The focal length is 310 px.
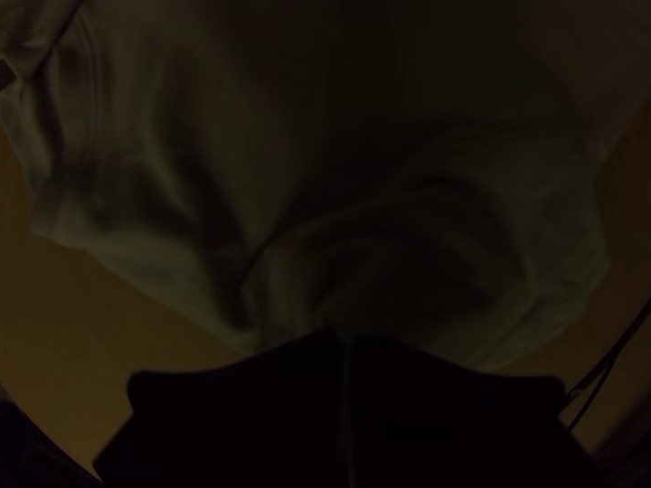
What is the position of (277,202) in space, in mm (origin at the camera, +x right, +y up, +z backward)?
(-17, 14, -107)

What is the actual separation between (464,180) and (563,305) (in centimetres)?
9.1

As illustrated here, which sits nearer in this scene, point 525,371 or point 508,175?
point 508,175

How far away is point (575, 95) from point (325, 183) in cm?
12.8

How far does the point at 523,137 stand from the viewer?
99 mm

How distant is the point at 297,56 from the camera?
0.108 metres

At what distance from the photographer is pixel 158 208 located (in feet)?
0.338

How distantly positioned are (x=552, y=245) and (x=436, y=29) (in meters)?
0.109

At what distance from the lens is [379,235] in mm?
106

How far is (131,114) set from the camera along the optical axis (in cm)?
11.0

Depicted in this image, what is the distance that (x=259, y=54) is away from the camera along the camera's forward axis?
107mm

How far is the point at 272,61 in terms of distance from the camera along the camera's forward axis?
10.9 cm

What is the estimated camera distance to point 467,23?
0.103 m

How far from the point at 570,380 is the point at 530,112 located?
0.201 metres

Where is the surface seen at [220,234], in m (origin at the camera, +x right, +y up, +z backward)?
(-0.038, 0.003, -0.109)

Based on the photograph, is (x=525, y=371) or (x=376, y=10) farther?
(x=525, y=371)

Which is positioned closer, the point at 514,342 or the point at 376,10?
the point at 376,10

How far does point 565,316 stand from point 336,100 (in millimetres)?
155

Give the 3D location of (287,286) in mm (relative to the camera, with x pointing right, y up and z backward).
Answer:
(-14, -15, -112)

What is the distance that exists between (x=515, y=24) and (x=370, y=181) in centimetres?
11.4

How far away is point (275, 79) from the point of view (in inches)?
4.36
